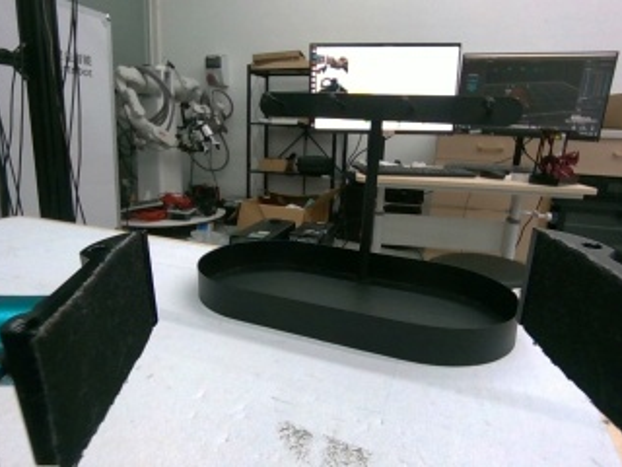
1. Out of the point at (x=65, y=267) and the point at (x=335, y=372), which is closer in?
the point at (x=335, y=372)
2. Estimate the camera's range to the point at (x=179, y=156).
roughly 126.7 inches
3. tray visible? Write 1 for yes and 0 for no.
1
